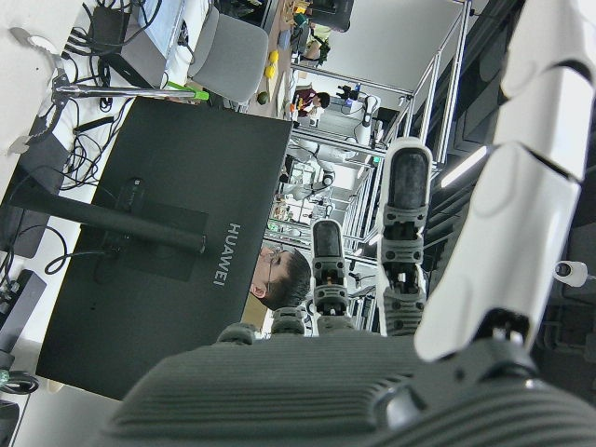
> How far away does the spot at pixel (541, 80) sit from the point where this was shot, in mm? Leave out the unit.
89
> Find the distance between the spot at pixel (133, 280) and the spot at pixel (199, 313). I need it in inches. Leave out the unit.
5.1
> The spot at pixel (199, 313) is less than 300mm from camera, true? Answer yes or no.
no
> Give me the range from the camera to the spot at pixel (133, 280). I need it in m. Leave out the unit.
0.725
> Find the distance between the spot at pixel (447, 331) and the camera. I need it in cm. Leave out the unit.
8.3
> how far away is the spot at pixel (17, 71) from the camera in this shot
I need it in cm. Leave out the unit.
55.1
